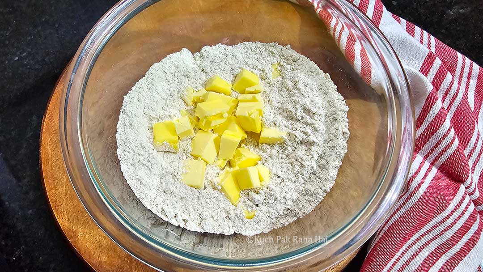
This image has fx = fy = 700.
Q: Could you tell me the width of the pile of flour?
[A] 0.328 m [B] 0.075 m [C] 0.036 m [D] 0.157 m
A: D
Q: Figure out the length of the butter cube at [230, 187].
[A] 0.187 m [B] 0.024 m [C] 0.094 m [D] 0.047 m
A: B
